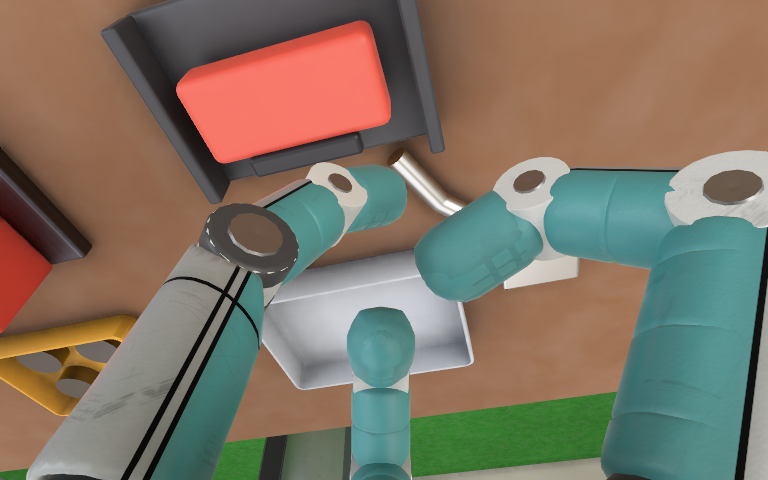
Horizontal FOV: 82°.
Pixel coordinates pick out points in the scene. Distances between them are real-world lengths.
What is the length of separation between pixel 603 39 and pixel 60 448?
0.877 ft

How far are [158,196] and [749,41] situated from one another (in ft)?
1.16

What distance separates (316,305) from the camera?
0.36 meters

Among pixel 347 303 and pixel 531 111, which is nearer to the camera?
pixel 531 111

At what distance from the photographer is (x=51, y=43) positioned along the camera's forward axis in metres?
0.23

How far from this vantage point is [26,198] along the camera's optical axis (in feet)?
0.92

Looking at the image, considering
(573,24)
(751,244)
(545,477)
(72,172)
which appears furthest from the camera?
(545,477)

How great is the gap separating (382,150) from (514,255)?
193mm

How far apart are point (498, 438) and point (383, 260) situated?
2.26 m

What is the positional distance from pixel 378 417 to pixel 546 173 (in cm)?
8.2

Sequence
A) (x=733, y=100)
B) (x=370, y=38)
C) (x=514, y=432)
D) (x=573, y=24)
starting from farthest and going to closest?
(x=514, y=432) → (x=733, y=100) → (x=573, y=24) → (x=370, y=38)

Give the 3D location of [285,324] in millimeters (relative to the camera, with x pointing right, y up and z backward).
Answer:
(-84, -72, -380)

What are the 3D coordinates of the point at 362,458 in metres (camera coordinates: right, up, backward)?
(-0.006, -0.063, -0.129)

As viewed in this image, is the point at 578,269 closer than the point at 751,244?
No

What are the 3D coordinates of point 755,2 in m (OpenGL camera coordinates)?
(0.183, 0.117, -0.219)

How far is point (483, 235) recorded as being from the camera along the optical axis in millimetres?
90

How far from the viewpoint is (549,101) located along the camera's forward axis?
252 millimetres

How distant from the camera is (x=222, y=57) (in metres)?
0.23

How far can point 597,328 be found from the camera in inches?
15.38

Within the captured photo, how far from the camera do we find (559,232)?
0.280 ft

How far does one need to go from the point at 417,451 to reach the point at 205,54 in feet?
8.13

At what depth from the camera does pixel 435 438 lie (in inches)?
89.15

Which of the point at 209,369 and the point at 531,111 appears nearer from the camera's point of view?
the point at 209,369
